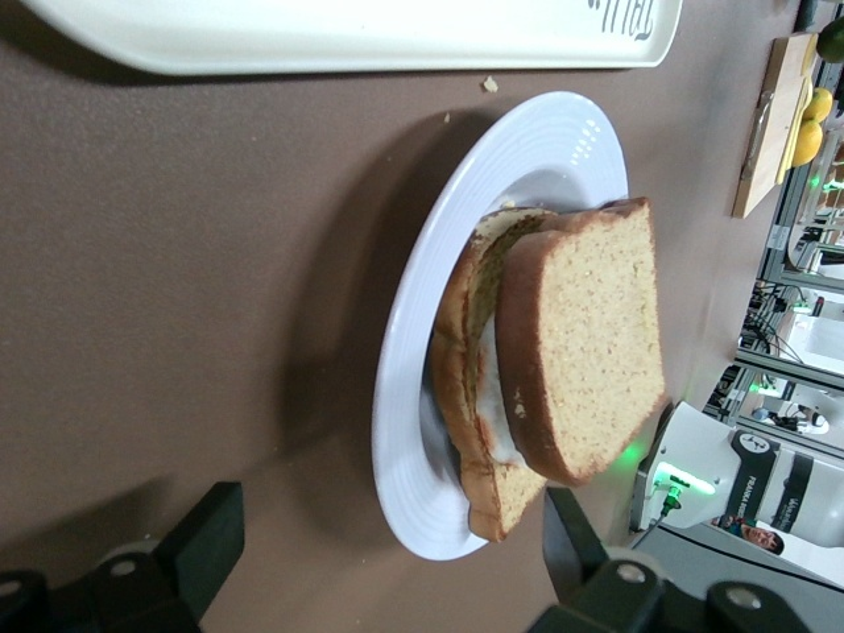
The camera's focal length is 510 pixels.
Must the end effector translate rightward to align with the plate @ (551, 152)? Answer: yes
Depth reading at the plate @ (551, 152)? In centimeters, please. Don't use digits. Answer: twenty-two centimetres
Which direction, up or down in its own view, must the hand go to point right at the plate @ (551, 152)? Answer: up
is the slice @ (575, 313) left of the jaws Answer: no
